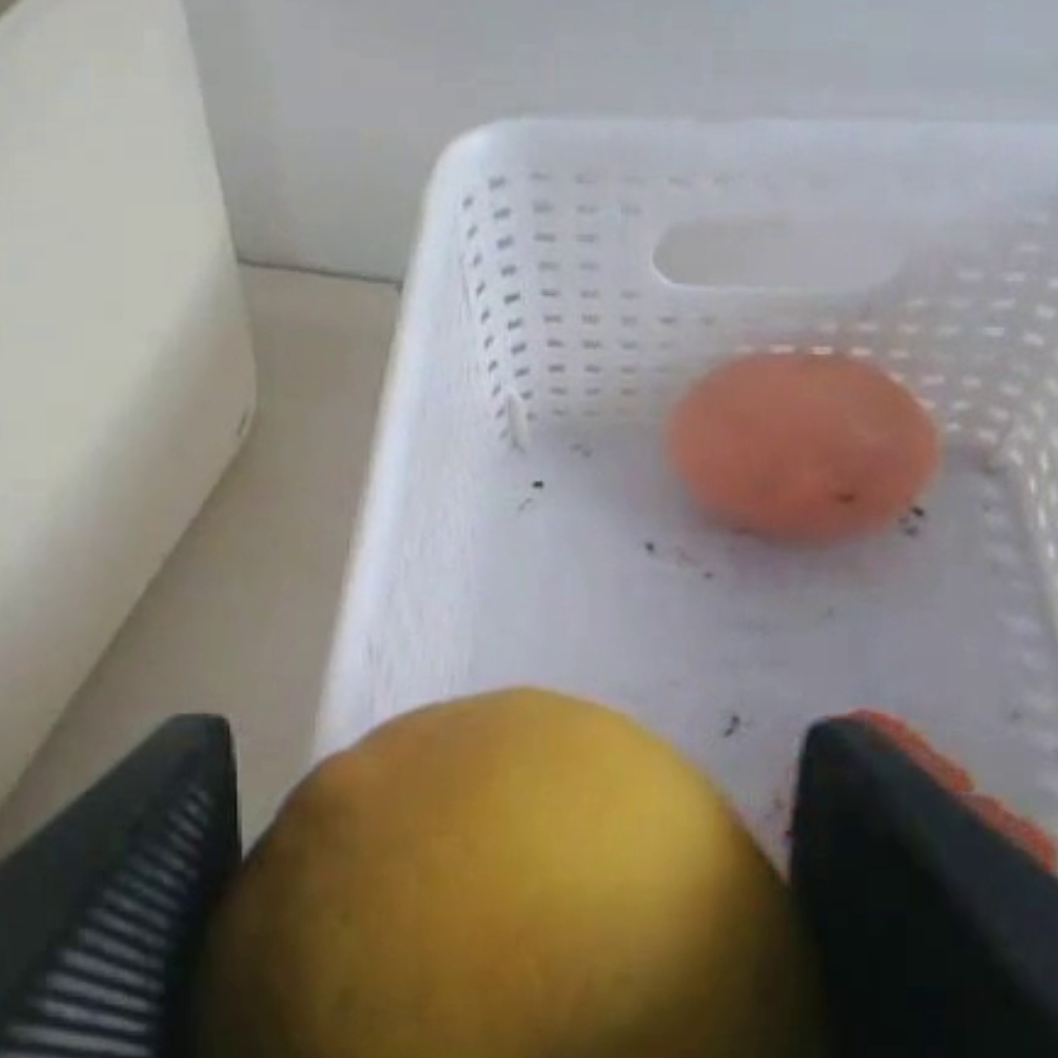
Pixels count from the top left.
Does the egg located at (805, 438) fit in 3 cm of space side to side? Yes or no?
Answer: no
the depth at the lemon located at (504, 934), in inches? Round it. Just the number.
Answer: 3
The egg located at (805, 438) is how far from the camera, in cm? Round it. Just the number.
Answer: 27
